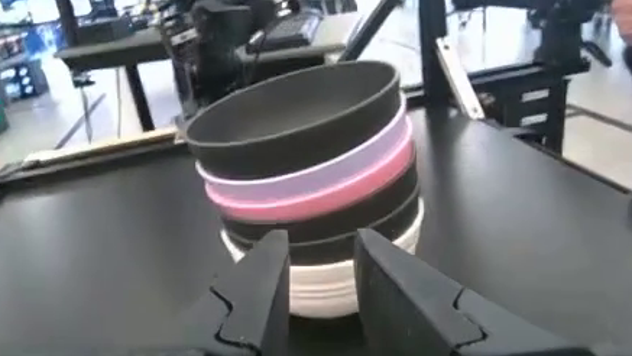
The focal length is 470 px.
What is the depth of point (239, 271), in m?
0.083
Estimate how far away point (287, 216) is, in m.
0.281
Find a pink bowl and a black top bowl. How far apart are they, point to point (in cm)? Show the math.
Pink bowl: pixel (355, 188), depth ≈ 27.6 cm
Black top bowl: pixel (278, 138), depth ≈ 25.5 cm
Gap in the image plane ≈ 5.3 cm
Depth gap = 27.6 − 25.5 = 2.1 cm
Total distance = √(gap in the image plane² + depth gap²) = √(5.3² + 2.1²) = 5.7 cm
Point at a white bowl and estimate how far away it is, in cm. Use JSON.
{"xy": [323, 284], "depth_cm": 30.0}
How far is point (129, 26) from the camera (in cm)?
127.4
